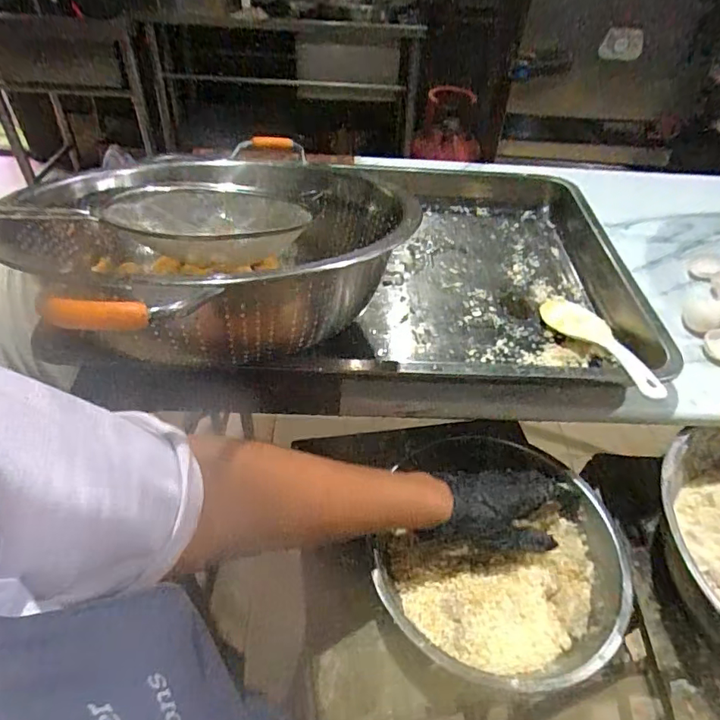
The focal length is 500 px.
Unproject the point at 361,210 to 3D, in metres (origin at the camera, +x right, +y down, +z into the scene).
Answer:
(0.002, -0.176, 0.594)

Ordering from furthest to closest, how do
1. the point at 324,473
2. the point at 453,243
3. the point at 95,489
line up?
the point at 453,243 → the point at 324,473 → the point at 95,489

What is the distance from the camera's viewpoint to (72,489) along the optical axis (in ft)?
0.709

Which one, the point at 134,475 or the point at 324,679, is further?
the point at 324,679

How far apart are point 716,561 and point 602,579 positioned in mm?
115

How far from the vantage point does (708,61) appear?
79.95 inches

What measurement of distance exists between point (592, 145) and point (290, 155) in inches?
79.14

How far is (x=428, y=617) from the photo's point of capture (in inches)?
18.10

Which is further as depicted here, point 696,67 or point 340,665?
point 696,67

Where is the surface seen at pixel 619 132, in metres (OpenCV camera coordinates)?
(1.083, -0.949, 2.079)

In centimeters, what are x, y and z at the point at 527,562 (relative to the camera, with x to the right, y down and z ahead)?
(16.0, 19.4, 47.7)

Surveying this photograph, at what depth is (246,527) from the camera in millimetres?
357

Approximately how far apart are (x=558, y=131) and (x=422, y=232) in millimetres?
1804

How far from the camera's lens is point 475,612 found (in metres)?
0.445

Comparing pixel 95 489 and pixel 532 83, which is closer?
pixel 95 489

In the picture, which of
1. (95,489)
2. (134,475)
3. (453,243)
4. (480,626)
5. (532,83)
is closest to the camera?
(95,489)

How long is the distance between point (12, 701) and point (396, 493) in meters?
0.292

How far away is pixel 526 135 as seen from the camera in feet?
7.044

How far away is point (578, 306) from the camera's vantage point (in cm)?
57.7

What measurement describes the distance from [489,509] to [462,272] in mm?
302

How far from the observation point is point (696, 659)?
462 millimetres

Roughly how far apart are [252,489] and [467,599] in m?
0.237

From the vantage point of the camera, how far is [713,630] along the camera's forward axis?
1.461 ft
